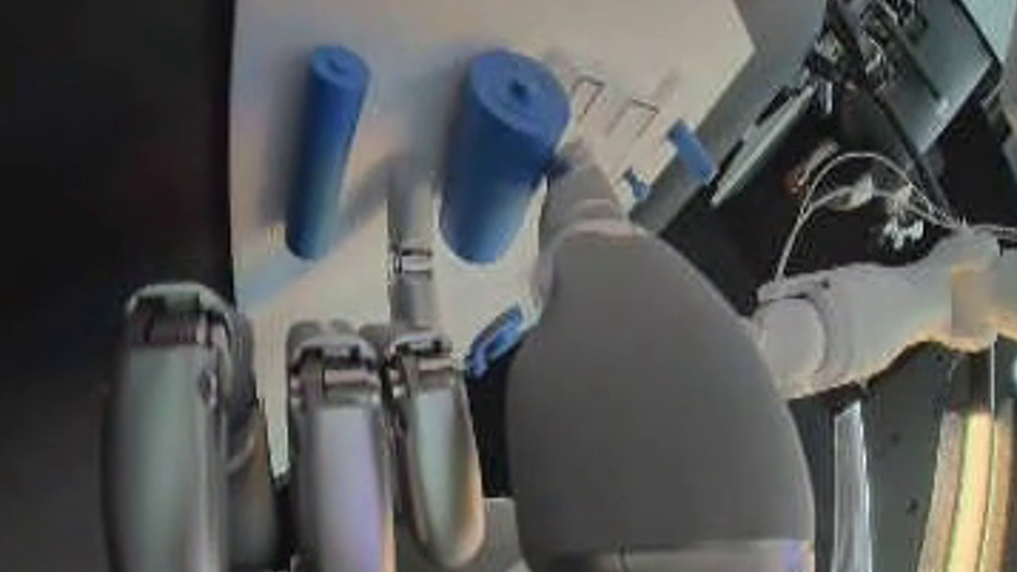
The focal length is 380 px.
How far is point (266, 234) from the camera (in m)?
0.109
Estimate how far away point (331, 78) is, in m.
0.072
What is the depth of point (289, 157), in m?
0.095
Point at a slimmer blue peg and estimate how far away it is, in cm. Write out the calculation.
Position in the image: (326, 146)
Opposite edges: (312, 261), (340, 50)
Size in pixels = √((340 − 312)² + (261 − 50)²) = 213 px
True size ≈ 4.8 cm
Depth = focal length × true size / size in pixels = 380 × 4.8 / 213 = 8.6 cm
